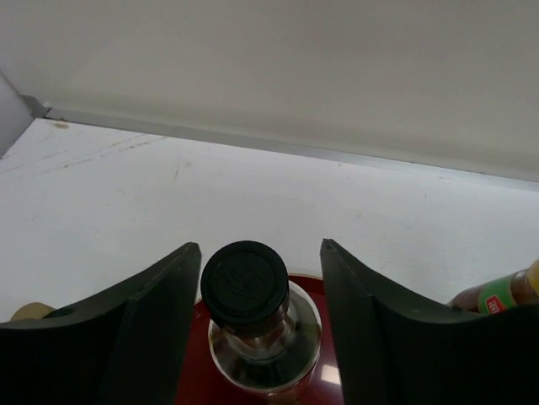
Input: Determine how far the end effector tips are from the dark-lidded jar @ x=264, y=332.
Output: ~0.038 metres
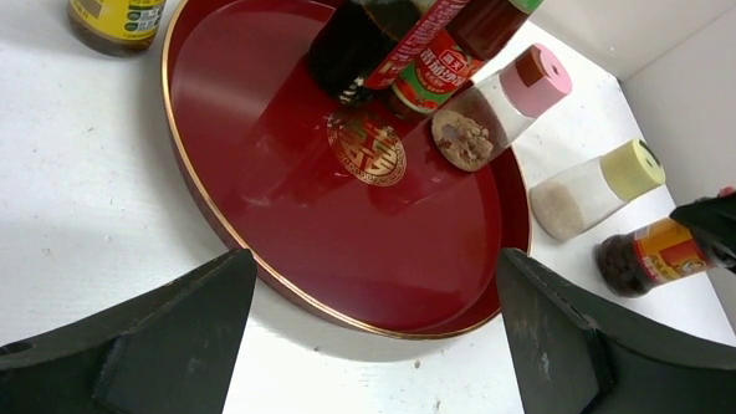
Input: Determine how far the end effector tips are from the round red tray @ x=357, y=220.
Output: ~0.173 metres
